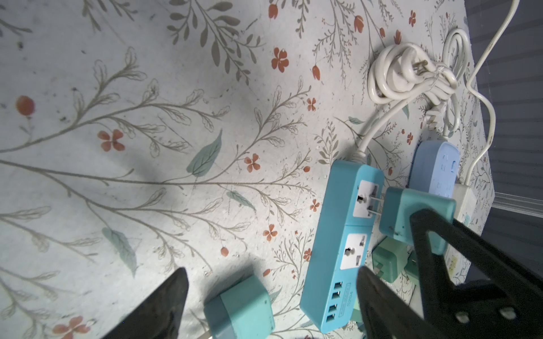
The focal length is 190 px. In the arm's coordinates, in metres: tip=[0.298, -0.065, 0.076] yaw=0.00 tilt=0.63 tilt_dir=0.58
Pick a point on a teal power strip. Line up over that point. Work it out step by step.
Teal power strip: at (338, 249)
Where the gripper would land: (226, 229)
Gap right in the image ≈ 0.099 m
Gap up in the image ≈ -0.032 m
Image right, in the arm's axes = (cos(yaw), sin(yaw)) = (cos(0.00), sin(0.00)) = (1.000, 0.000)
Image up, in the arm's axes = (-sin(yaw), cos(yaw)) = (0.000, 1.000)
Move = gap right * image right + gap up * image up = 0.099 * (1.000, 0.000) + (-0.032) * (0.000, 1.000) = (0.099, -0.032) m
Target = tip + move = (0.298, -0.065) + (0.099, -0.032) = (0.397, -0.097) m
Distance to move = sqrt(0.099^2 + (-0.032)^2) = 0.104 m
Lined up before the move (within 0.02 m)? 0.104 >= 0.02, so no
